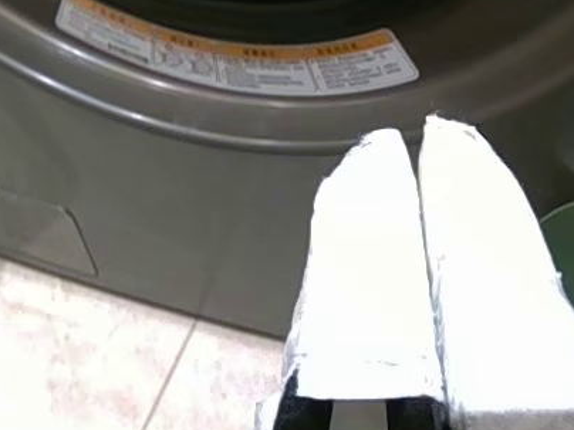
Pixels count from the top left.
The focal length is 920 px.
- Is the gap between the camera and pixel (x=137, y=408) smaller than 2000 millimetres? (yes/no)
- Yes.
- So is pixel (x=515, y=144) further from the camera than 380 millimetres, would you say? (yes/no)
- Yes.
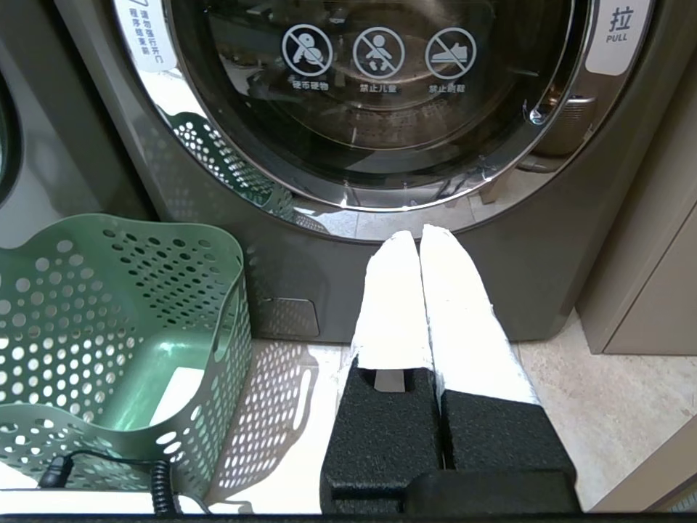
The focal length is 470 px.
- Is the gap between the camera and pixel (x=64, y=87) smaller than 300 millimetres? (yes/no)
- No.
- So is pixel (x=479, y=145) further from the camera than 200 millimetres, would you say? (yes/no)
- Yes.
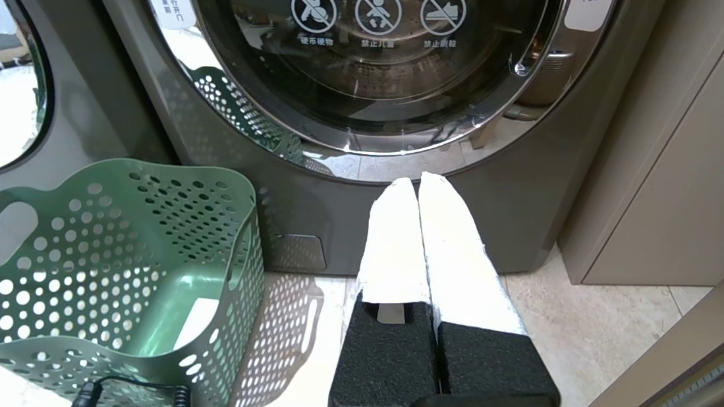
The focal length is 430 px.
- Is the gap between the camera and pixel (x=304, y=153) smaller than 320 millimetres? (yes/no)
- No.
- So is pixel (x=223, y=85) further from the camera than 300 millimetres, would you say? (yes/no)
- Yes.
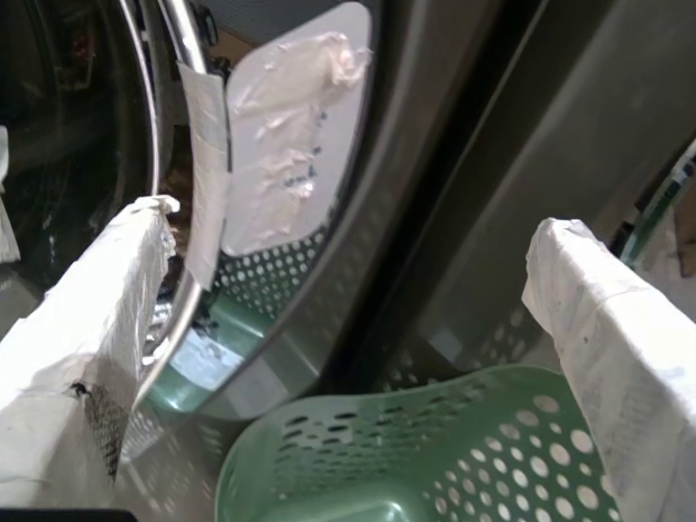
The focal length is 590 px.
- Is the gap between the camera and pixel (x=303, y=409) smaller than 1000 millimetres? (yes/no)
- Yes.
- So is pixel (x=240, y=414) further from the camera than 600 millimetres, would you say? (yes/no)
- No.
